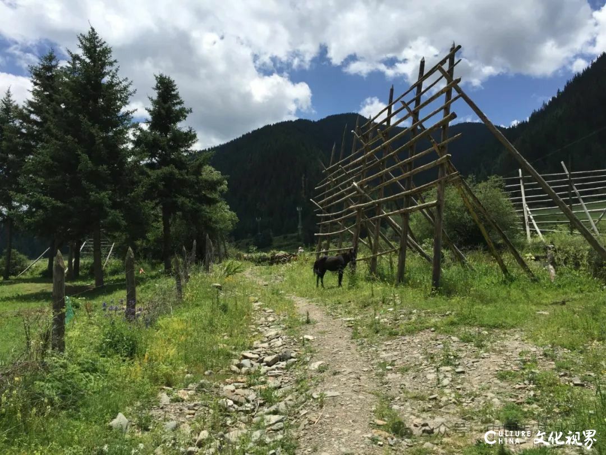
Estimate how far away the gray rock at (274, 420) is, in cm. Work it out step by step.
Opposite edges: (263, 420), (283, 420)
True size ≈ 27.5 cm
Size in pixels = 283 − 263 = 20 px
Focal length ≈ 350 px
Depth = focal length × true size ÷ size in pixels = 350 × 27.5 ÷ 20 = 481.2 cm
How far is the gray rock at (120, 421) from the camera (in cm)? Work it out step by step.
Opposite edges: (124, 414), (111, 428)
True size ≈ 22.5 cm
Size in pixels = √((124 − 111)² + (428 − 414)²) = 19 px
Depth = focal length × true size ÷ size in pixels = 350 × 22.5 ÷ 19 = 414.5 cm
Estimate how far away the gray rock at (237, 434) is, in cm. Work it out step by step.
Opposite edges: (228, 441), (245, 429)
True size ≈ 25.8 cm
Size in pixels = √((245 − 228)² + (441 − 429)²) = 21 px
Depth = focal length × true size ÷ size in pixels = 350 × 25.8 ÷ 21 = 430.0 cm
